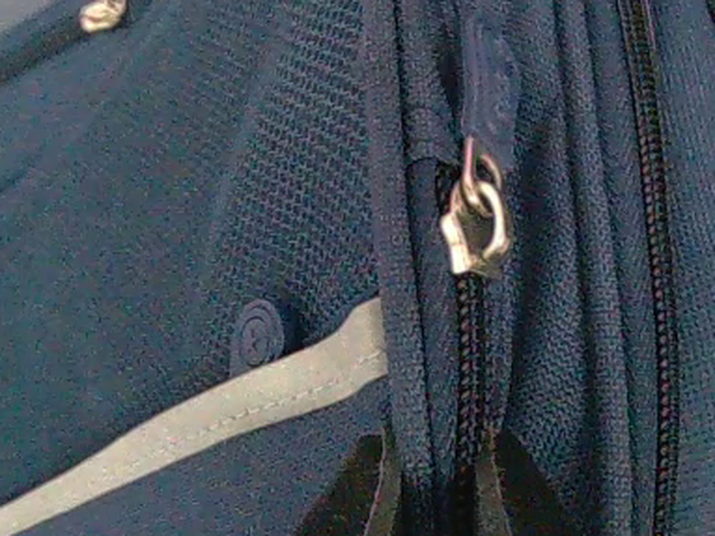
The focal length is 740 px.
<question>From the viewpoint of this shot, is the surface at (546, 499) under 100 mm away? (Y/N)</question>
<answer>Y</answer>
<question>What depth would a depth sensor at the camera report for the surface at (374, 533)? [millimeters] Tell me briefly.</question>
<answer>68 mm.</answer>
<question>How far into the scene is the surface at (469, 187), counting from the camera? [millimeters] Tell me briefly.</question>
<answer>That's 88 mm.</answer>
<question>Give me the range from the camera to the surface at (490, 452). [millimeters] Tell me briefly.</question>
<answer>Maybe 83 mm.</answer>
<question>Measure how far the surface at (406, 475) and the surface at (546, 499) are from each other. [millimeters] Tell me briefly.</question>
<answer>Close to 17 mm.</answer>
<question>Distance of the surface at (385, 516) from camera < 120 mm? (Y/N)</question>
<answer>Y</answer>
<question>does the surface at (437, 396) sit further than 60 mm away from the lens
(Y/N)</question>
<answer>Y</answer>
<question>What is the Euclidean distance between the surface at (469, 187) and the surface at (437, 396)? [millimeters] Tell me briefly.</question>
<answer>Roughly 25 mm in a straight line.</answer>
